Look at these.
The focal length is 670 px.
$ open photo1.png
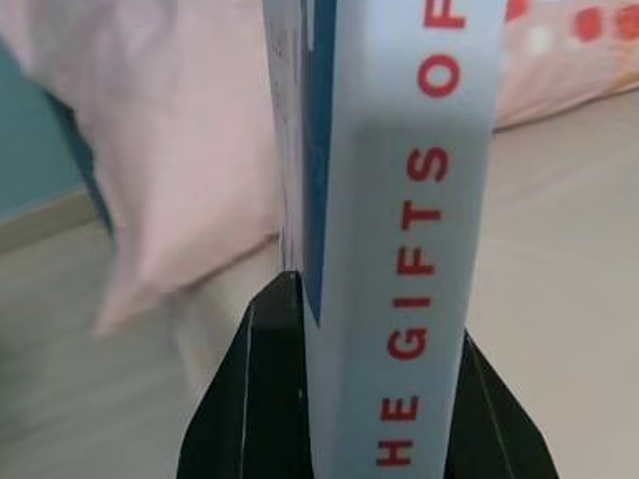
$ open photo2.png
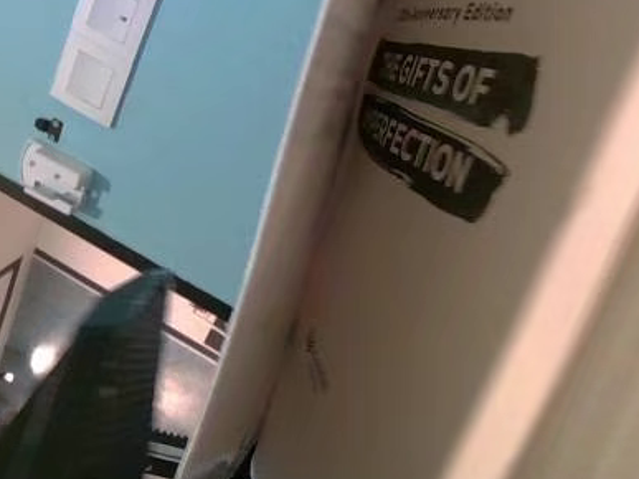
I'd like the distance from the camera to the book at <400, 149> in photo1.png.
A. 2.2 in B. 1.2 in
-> A
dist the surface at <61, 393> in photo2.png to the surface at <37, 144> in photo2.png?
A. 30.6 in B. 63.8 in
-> A
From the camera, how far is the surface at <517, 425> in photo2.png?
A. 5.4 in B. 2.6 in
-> B
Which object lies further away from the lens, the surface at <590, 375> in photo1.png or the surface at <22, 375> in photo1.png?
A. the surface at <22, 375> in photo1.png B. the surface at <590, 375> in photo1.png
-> A
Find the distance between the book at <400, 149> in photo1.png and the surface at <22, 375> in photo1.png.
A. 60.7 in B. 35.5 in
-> B
